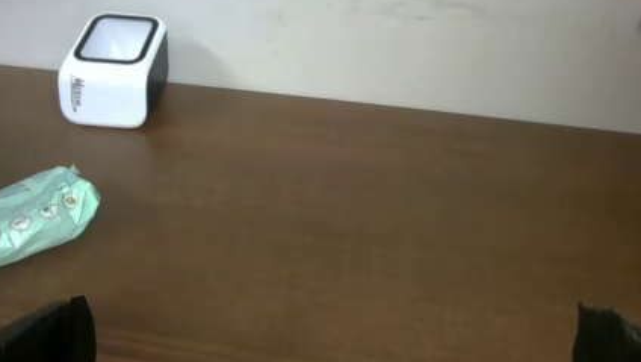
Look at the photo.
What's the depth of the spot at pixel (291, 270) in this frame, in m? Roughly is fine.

0.36 m

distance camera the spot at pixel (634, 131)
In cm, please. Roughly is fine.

63 cm

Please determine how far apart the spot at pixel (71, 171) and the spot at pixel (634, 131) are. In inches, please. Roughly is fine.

26 in

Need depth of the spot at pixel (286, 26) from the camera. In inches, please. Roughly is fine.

23 in

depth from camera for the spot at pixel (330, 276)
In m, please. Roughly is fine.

0.36 m

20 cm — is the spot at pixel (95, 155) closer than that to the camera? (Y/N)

N

